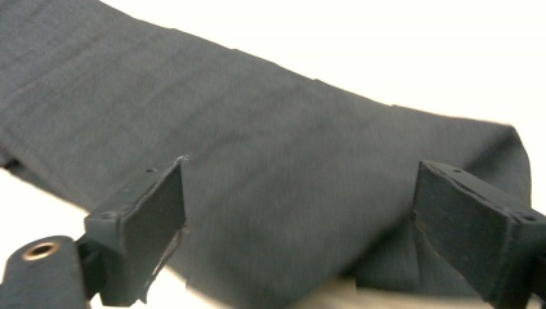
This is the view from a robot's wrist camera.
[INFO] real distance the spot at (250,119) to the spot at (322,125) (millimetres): 51
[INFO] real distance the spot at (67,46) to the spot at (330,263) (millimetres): 312
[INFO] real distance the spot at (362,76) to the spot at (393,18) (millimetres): 82
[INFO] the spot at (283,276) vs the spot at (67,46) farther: spot at (67,46)
